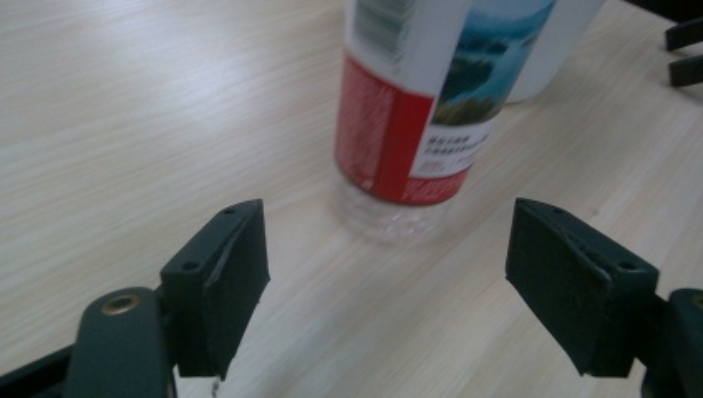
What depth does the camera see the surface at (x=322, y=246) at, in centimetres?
18.3 cm.
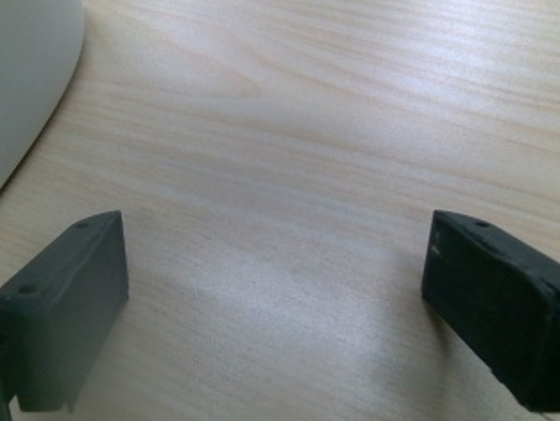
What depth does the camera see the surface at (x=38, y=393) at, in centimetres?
6.0 cm.
